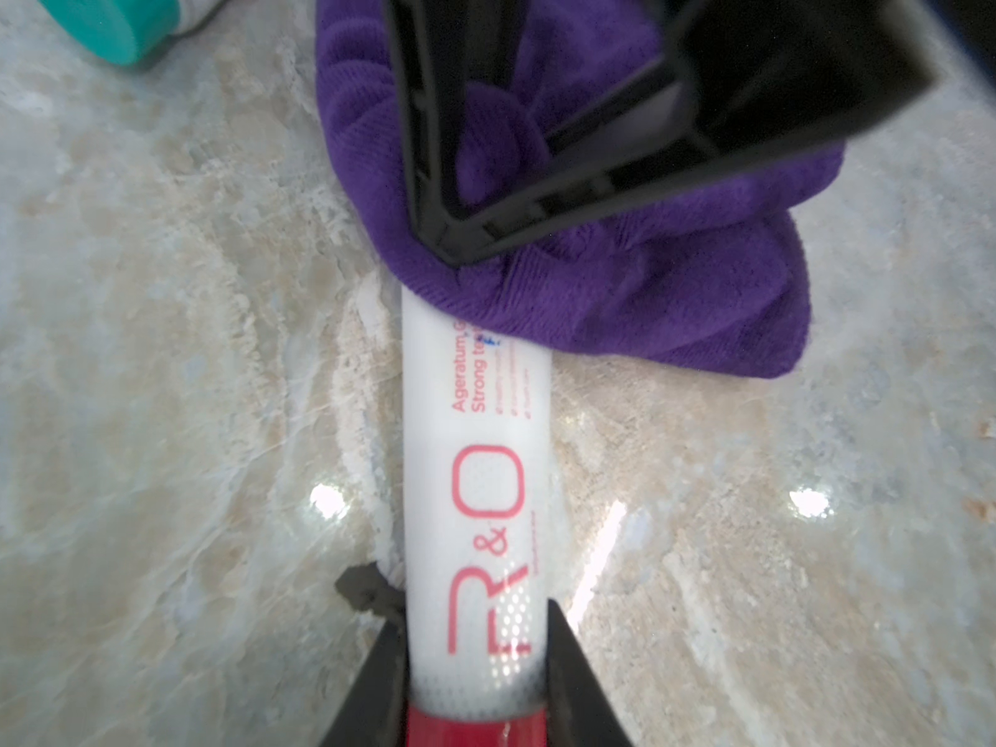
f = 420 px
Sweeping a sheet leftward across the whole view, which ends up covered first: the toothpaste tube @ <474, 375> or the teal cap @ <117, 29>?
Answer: The toothpaste tube
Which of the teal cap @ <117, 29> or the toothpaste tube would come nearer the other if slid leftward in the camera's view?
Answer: The toothpaste tube
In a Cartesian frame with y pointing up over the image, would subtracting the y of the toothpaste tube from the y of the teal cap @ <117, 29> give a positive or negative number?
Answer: Positive
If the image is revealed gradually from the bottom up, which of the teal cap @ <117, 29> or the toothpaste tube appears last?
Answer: The teal cap
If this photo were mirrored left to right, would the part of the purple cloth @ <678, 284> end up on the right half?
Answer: No
